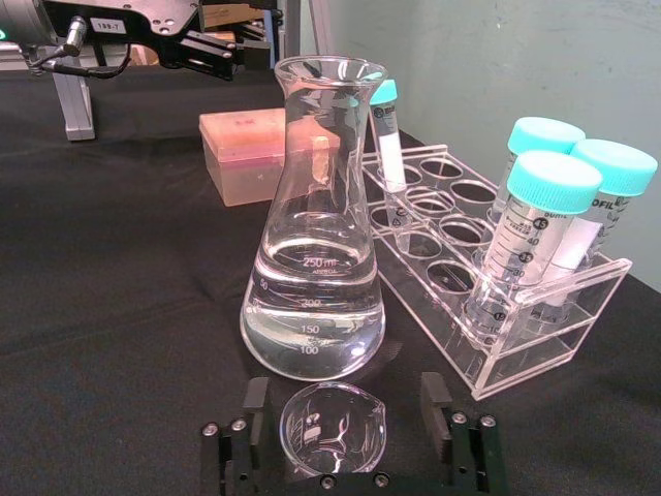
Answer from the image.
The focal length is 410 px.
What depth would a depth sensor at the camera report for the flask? around 19.7 centimeters
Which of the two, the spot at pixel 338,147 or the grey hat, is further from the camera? I can't see the grey hat here.
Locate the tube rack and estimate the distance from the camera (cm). 486,369, 20.4 centimeters
